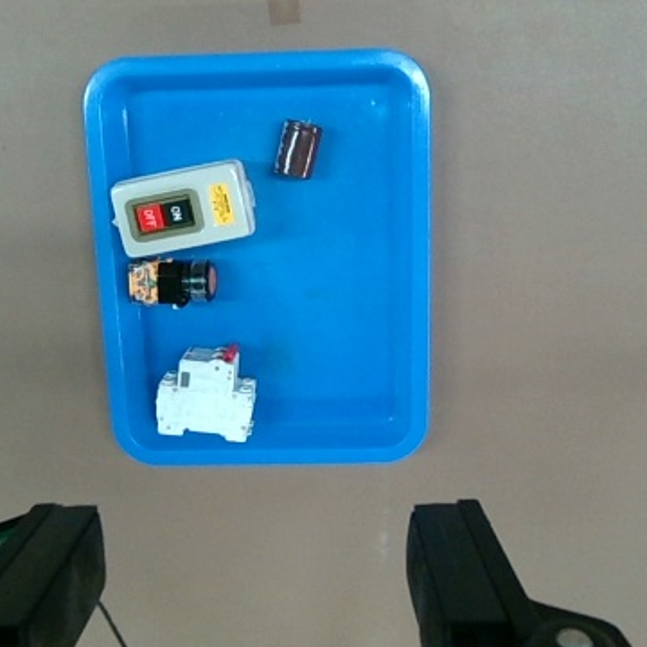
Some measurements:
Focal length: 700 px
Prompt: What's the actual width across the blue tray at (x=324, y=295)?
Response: 26.1 cm

